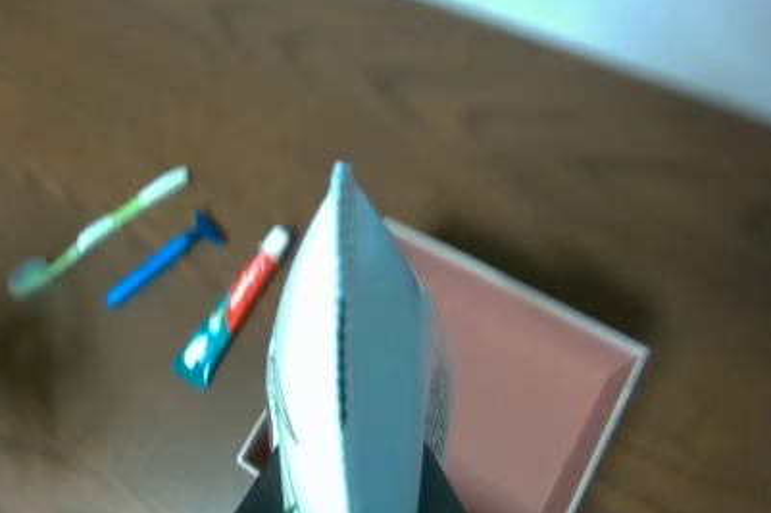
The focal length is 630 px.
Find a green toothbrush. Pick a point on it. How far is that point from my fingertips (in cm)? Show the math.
Where the fingertips would meet: at (346, 489), depth ≈ 9.5 cm
Green toothbrush: at (35, 271), depth ≈ 56.7 cm
Forward = object depth − fingertip depth = 56.7 − 9.5 = 47.2 cm
Right of the fingertips ≈ -28.5 cm
Down from the fingertips ≈ -2.4 cm
Distance = √(forward² + right² + down²) = √(47.2² + (-28.5)² + (-2.4)²) = 55.2 cm
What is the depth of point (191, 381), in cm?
50.9
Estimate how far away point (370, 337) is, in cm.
7.3
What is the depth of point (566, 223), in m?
0.512
